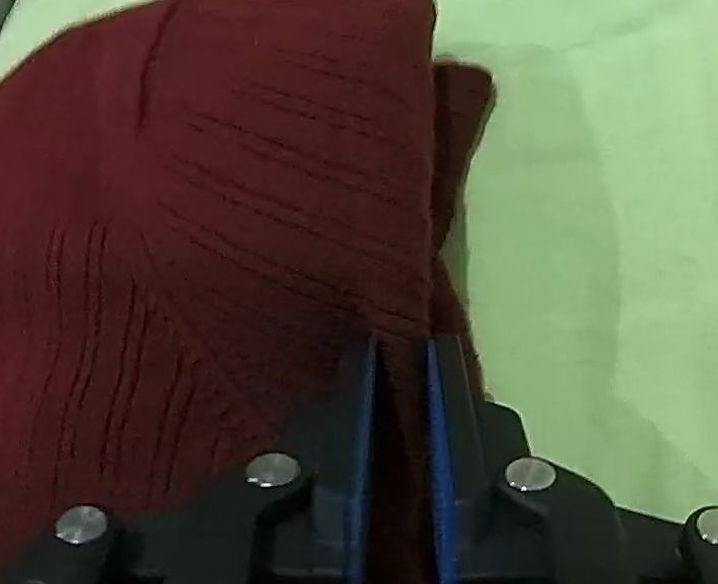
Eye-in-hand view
From the camera's viewpoint, the farther of pixel 291,0 and pixel 55,448 is pixel 291,0.
The distance from the camera to pixel 88,126 exceeds that to pixel 704,193 by 4.8 cm.
Relative to the camera, pixel 704,327 sits at a depth of 11.5 cm.
Checking pixel 299,529 against pixel 663,402, the farther from the camera turns out to be pixel 663,402.
Taking depth into account, pixel 55,448 and pixel 704,327 are 14.0 cm apart.
